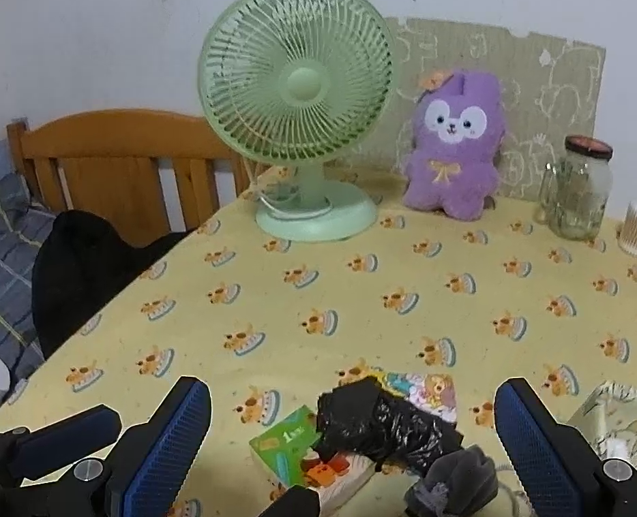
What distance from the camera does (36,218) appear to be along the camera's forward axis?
0.977 m

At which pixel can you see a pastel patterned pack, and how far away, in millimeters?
(423, 390), 297 millimeters

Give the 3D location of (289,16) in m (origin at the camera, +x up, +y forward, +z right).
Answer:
(0.244, 0.374, -0.033)

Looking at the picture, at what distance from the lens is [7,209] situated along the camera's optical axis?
38.45 inches

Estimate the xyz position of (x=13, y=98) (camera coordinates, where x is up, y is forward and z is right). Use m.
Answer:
(0.512, 1.008, -0.980)

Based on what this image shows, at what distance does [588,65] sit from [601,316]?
0.385m

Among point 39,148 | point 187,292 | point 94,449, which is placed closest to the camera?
point 94,449

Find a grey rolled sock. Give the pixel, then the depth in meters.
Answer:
(453, 482), 0.209 meters

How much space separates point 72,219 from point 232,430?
27.60 inches

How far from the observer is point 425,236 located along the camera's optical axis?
0.543m

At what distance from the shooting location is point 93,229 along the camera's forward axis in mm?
818

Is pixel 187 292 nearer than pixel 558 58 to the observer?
Yes

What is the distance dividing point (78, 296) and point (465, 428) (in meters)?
0.763

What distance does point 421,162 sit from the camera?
22.88 inches

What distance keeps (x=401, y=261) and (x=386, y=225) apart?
0.317 feet

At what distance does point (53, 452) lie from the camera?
127mm

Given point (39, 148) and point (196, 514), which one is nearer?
point (196, 514)

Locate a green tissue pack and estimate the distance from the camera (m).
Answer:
(282,448), 0.262 m

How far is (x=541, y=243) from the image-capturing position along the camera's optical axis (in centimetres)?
51.7

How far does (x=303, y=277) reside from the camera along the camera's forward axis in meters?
0.476
